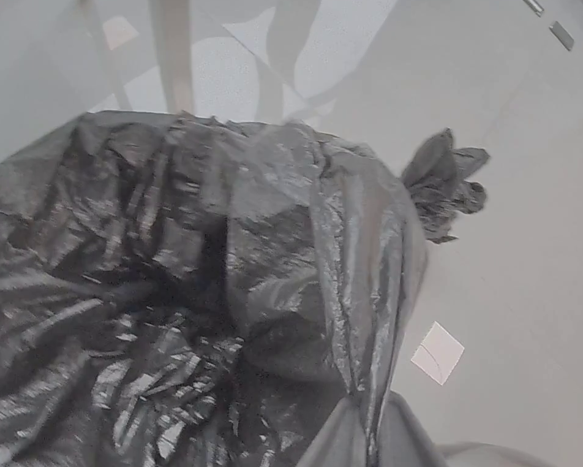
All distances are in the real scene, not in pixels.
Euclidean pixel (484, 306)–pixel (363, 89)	386 millimetres
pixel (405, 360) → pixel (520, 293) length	241 millimetres
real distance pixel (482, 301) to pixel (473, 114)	349 millimetres
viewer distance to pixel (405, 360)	366 millimetres
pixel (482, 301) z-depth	406 millimetres
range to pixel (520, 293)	423 millimetres
